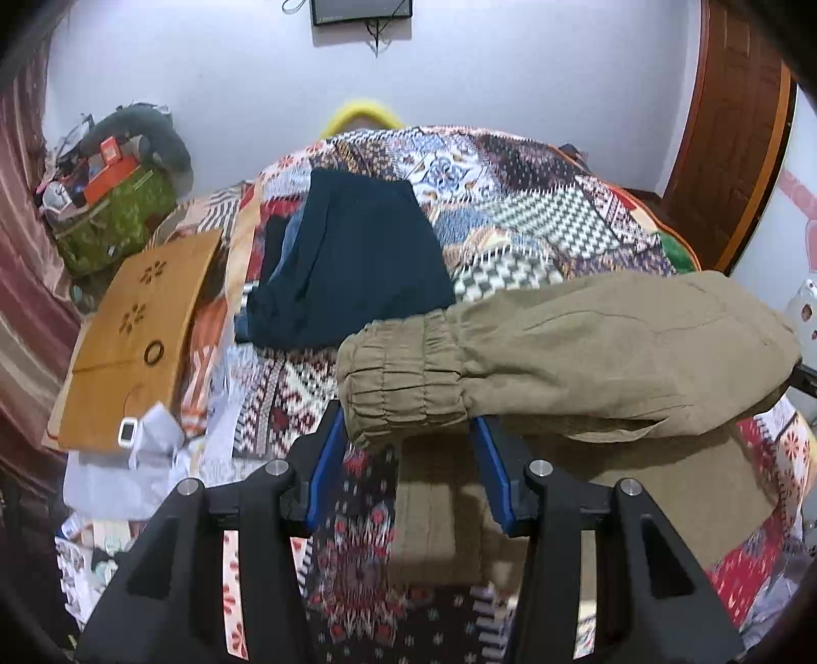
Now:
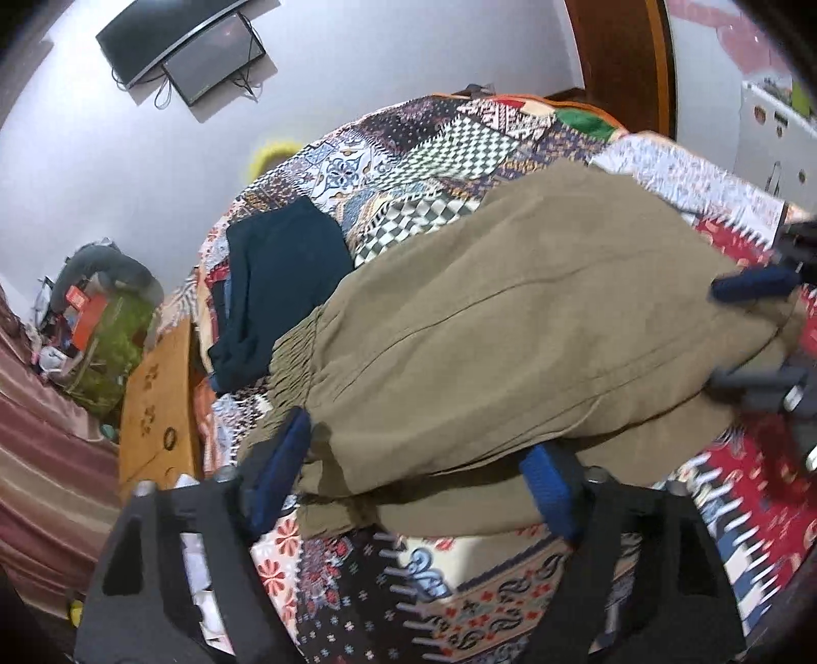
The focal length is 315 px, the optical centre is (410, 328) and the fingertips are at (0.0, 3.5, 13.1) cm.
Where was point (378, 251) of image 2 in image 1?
[485, 289]
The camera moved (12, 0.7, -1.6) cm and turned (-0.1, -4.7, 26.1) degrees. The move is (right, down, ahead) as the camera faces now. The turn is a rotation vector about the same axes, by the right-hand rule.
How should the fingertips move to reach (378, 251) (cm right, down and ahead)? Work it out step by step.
Same point in image 1: (485, 289)
Lens distortion: small
Corrected for the turn = (485, 289) rotated by (0.1, 4.7, -26.1) degrees = (486, 252)
Parallax in x = 486 - 378 = 108 px
Pixels from centre = 486 - 410 = 76 px
Depth = (focal length * move right - pixels from centre * move ahead) / parallax = (315 * 12 - 76 * (-1.6)) / 108 = (3780 - (-121.6)) / 108 = 3901.6 / 108 = 36.1 cm
Right of the camera ≈ -3.8 cm
Down from the camera ≈ -9.2 cm
Offset = (right, down, depth) - fingertips = (-3.8, -9.2, 36.1) - (0.0, 3.5, 13.1) = (-3.8, -12.7, 23.0) cm
If I closed now, would that point be between the fingertips? no
